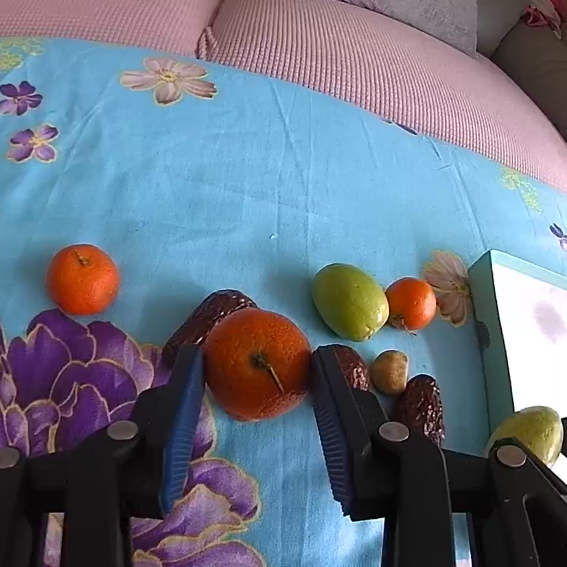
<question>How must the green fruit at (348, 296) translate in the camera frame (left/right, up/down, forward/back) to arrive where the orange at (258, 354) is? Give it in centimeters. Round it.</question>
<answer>Left by 5 cm; down by 1 cm; back by 10 cm.</answer>
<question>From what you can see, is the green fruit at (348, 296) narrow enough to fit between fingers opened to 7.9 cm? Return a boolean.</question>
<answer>True</answer>
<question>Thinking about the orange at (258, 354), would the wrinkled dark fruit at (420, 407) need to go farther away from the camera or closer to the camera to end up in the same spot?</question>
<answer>Closer.</answer>
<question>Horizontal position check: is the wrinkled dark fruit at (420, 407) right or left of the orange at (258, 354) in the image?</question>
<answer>Right.</answer>
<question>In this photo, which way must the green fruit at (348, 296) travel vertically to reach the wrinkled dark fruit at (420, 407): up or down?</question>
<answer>Down.</answer>
